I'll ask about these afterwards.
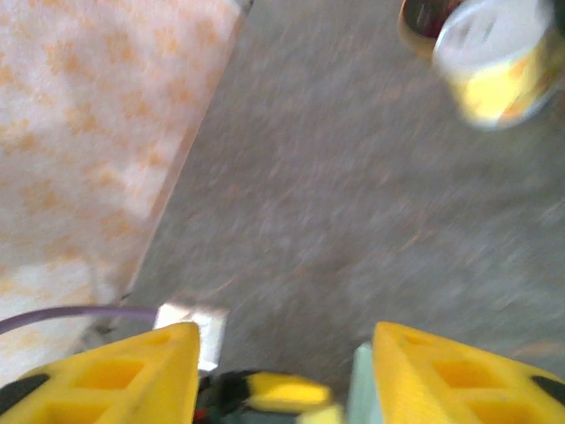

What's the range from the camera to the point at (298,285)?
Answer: 0.344 m.
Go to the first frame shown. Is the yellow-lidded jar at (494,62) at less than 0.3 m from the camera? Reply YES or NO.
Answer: YES.
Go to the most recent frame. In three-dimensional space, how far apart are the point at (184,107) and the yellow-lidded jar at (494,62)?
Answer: 0.583 m.
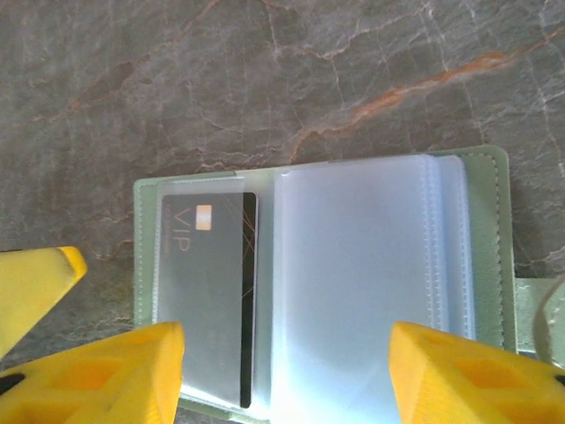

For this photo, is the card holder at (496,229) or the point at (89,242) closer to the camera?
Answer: The card holder at (496,229).
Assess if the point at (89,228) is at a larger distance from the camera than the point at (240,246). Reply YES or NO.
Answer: YES.
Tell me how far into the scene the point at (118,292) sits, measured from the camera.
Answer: 0.187 m.
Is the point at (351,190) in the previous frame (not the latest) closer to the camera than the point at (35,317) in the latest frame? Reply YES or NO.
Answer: NO.
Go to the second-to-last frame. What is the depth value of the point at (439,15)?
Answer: 0.335 m.
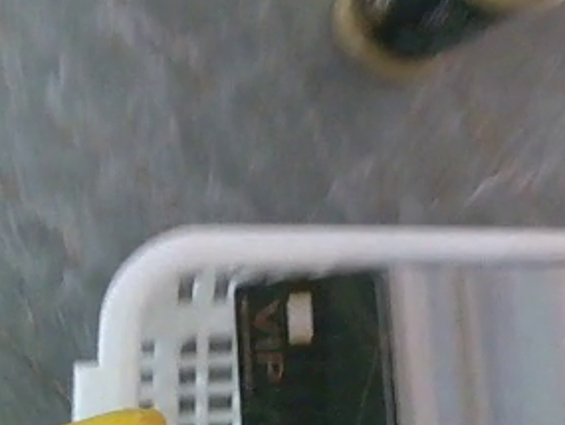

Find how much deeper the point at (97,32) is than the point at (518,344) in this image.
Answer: 0.036 m.
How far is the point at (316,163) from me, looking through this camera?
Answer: 0.236 m.
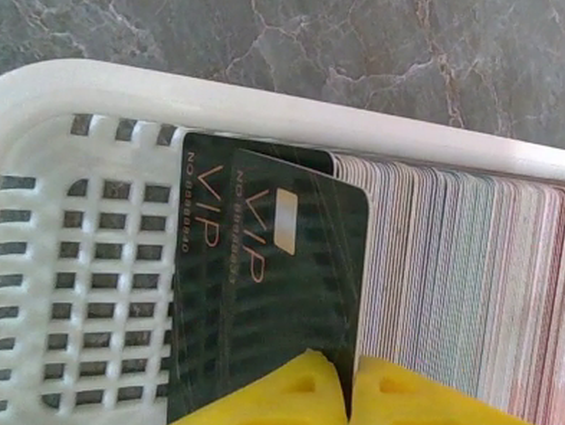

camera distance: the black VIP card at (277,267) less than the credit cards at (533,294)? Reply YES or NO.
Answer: YES.
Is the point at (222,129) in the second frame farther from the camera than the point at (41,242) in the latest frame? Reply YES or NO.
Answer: YES.
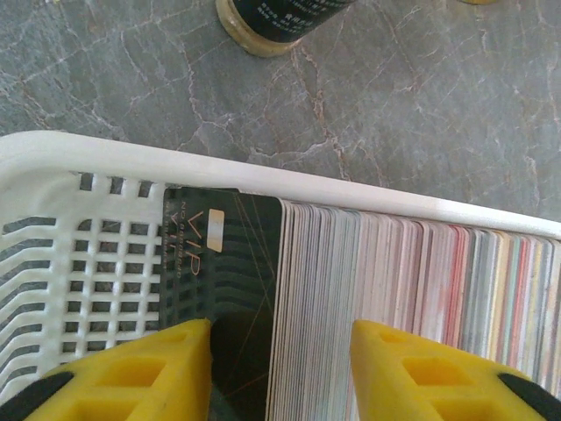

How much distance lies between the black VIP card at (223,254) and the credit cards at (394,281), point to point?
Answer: 0.056 m.
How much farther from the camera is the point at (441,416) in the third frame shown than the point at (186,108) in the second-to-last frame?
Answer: 0.073 m.
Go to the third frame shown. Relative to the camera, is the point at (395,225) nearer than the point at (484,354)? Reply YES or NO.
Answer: NO.
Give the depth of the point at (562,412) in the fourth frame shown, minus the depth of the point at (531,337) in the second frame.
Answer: 0.046 m.
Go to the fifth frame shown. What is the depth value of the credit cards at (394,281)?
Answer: 0.111 m.
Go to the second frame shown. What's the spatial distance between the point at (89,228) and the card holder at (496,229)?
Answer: 0.206 m.
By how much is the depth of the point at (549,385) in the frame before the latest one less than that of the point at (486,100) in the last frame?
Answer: 0.071 m.
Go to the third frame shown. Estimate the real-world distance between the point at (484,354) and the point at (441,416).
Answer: 0.018 m.
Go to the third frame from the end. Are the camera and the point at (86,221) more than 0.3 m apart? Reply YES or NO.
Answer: NO.
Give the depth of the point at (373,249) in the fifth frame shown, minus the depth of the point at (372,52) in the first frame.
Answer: -0.299 m.
